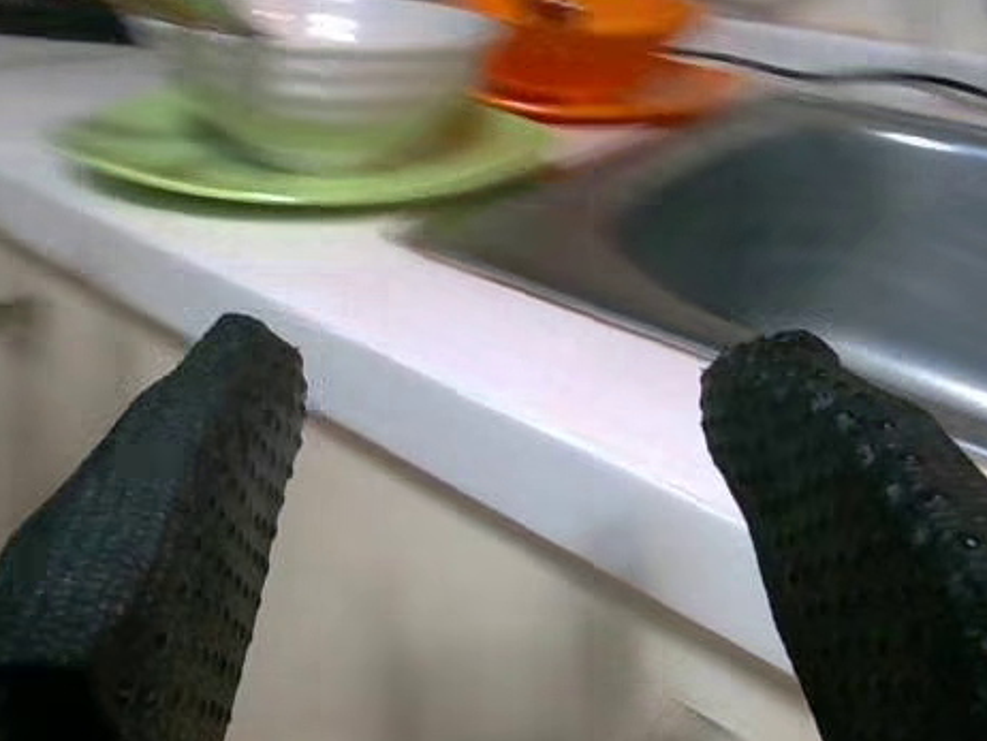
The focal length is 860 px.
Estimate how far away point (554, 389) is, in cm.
24.9
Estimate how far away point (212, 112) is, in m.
0.364
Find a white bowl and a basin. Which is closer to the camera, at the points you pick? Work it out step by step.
White bowl: at (351, 77), depth ≈ 33.6 cm
Basin: at (962, 255), depth ≈ 54.5 cm
Depths: 33.6 < 54.5
Answer: white bowl
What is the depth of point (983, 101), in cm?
59.1
